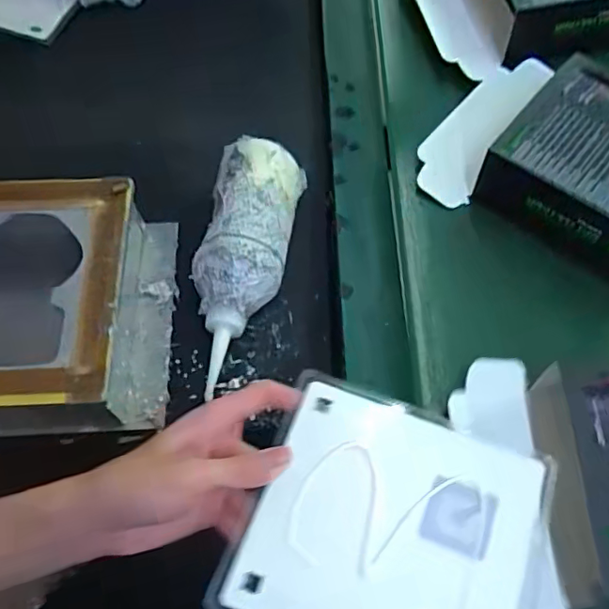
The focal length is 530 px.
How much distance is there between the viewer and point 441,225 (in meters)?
0.49

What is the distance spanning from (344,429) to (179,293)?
0.23 m

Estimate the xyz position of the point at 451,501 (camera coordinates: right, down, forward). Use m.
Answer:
(0.088, 0.118, 0.301)

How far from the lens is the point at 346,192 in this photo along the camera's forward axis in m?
0.51

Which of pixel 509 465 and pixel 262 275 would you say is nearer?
pixel 509 465

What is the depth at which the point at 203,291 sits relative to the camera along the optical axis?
1.423ft

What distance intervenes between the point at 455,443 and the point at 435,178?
27.9cm

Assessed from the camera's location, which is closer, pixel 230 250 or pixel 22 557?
pixel 22 557

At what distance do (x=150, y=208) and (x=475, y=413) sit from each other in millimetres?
390

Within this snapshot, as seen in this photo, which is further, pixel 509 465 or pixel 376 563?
pixel 509 465

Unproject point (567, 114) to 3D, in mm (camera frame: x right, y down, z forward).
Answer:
(225, -158, 477)

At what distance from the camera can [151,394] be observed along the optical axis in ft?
1.44

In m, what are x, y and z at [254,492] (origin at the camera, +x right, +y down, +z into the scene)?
(-0.030, 0.114, 0.310)

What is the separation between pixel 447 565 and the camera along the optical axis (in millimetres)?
279

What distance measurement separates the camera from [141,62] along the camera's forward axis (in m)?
0.65

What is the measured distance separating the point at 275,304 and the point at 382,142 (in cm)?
20.0

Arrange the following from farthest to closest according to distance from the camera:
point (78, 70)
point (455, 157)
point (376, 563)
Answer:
point (78, 70) → point (455, 157) → point (376, 563)

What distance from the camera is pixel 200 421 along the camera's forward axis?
12.45 inches

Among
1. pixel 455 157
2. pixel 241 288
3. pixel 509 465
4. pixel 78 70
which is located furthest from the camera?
pixel 78 70

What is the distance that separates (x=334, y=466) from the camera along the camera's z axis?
1.032 ft

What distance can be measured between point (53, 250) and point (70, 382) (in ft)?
0.59

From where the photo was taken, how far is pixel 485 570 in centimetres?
27.8

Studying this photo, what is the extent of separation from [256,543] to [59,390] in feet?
0.60
